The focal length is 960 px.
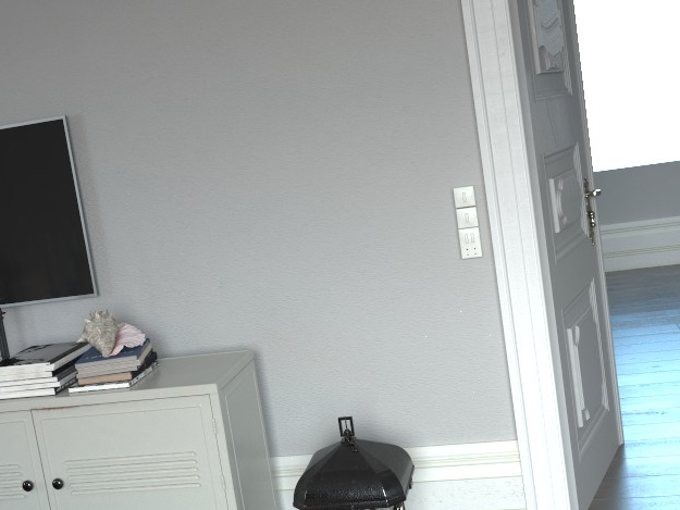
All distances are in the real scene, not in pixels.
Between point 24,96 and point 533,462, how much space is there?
2030 millimetres

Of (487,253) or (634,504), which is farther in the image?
(634,504)

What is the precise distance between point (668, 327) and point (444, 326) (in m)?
2.95

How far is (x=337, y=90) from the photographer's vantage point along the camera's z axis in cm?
298

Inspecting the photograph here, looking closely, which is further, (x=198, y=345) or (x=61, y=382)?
(x=198, y=345)

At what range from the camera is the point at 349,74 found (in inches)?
117

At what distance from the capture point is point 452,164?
295cm

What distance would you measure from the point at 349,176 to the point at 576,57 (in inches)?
46.6

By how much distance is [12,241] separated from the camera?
3.21 meters

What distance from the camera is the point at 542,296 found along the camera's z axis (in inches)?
116

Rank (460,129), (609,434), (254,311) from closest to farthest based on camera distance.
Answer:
(460,129), (254,311), (609,434)

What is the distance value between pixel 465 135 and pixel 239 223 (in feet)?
2.51

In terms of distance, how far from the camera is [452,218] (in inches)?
117

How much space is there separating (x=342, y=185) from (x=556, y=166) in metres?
0.80

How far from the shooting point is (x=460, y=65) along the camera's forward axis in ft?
9.52

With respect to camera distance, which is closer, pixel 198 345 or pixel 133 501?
pixel 133 501

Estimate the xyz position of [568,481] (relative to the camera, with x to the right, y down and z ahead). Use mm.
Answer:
(745, 740, 3199)

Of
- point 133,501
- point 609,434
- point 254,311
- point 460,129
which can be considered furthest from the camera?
point 609,434

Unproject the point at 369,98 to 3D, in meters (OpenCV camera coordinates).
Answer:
(0.09, -0.48, 2.97)

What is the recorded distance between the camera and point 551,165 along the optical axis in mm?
3266

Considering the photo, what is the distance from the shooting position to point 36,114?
317 centimetres

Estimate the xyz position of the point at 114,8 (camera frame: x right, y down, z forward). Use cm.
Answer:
(-72, -79, 306)

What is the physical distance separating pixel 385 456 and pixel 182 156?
3.81 ft
